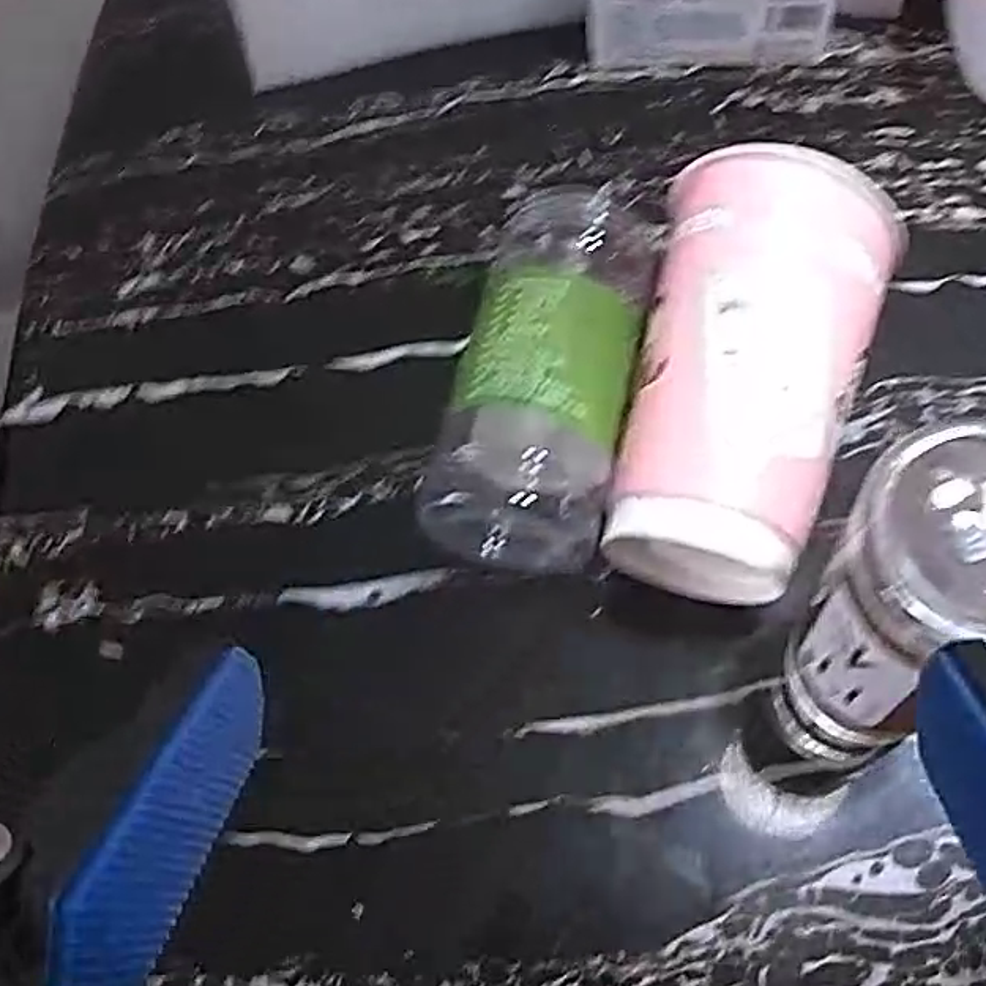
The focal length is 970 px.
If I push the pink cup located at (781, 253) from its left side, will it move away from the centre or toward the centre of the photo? away from the centre
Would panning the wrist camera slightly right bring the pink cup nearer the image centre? yes
